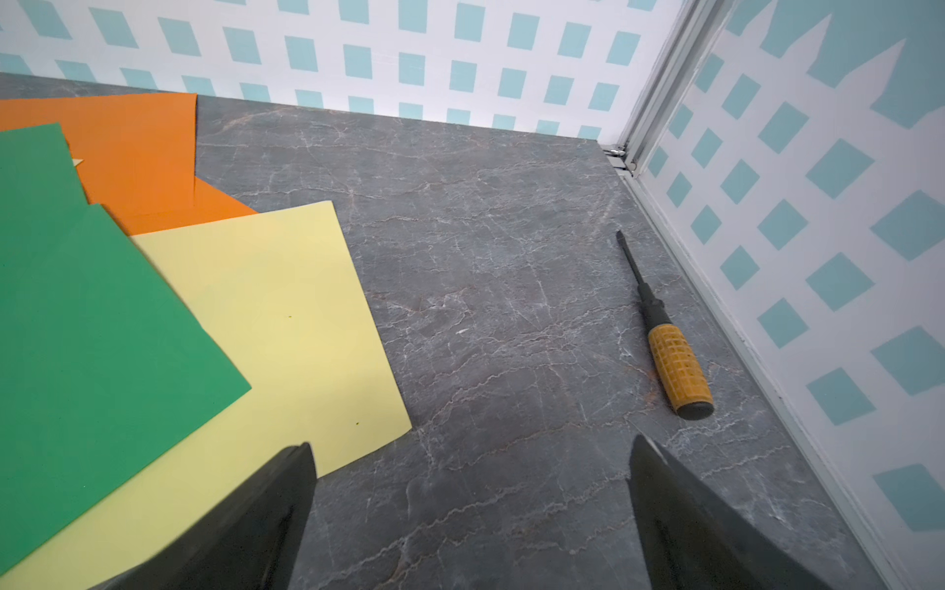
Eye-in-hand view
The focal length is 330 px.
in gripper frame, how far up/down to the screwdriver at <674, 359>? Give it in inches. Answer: down: 1.8 in
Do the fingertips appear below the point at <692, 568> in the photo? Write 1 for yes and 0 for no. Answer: 0
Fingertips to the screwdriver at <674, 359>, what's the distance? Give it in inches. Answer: 7.0 in
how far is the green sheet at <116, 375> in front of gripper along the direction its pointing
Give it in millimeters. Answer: 68 mm
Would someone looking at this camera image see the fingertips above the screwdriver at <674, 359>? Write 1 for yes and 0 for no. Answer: 0
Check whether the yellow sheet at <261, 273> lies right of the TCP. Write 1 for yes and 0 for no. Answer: 0
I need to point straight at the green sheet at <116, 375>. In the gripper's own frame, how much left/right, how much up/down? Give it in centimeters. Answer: left: 17.9 cm / down: 2.6 cm
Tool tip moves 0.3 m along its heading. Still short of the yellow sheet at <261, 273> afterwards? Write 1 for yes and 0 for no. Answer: 0
